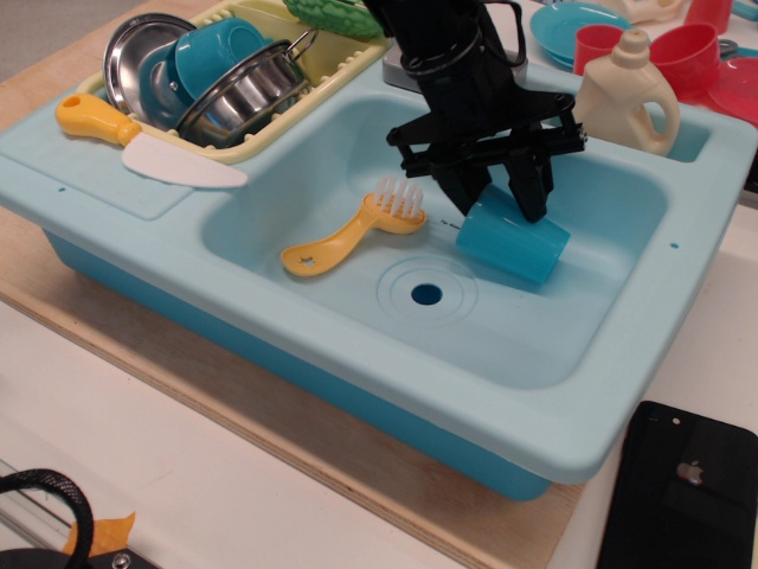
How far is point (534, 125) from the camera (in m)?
0.360
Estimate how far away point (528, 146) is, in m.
0.356
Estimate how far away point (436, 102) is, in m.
0.351
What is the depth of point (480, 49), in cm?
34.3
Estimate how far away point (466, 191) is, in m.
0.393
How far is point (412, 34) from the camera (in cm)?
32.5
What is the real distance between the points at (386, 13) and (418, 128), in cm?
7.6
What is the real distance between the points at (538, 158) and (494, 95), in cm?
3.8
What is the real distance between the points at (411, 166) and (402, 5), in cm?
10.3
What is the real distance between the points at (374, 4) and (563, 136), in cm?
11.1
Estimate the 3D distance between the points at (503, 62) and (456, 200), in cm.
7.6
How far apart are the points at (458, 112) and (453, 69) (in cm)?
2.9
